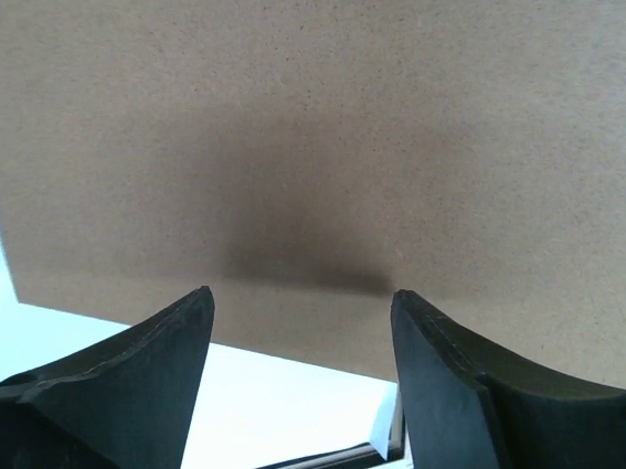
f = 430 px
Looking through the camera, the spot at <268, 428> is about 27cm away.
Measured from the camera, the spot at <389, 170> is 14cm away.
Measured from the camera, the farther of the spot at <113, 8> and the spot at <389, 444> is the spot at <389, 444>.
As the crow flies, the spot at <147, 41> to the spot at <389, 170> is 9cm.
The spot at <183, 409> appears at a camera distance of 12cm.
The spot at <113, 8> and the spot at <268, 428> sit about 24cm from each other.
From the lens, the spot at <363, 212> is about 15cm away.
